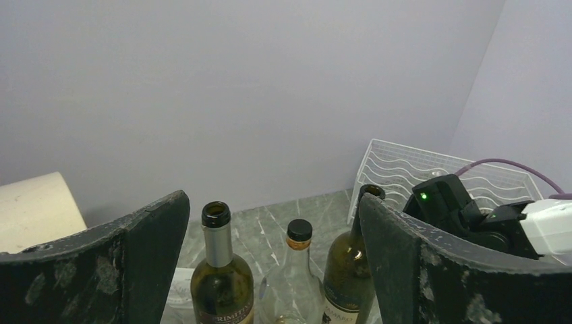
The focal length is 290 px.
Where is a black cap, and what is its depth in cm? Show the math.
Position in the image: (299, 232)
Endpoints: (287, 230), (311, 230)
Size in the image = 311 - 287 = 24 px
Actual size ≈ 2.7 cm
Depth = focal length * actual size / size in the image = 290 * 2.7 / 24 = 32.6 cm
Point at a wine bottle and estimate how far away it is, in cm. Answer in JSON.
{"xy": [291, 295], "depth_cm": 36.2}
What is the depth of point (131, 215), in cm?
10.7
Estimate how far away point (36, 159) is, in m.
0.522
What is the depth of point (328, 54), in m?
0.626
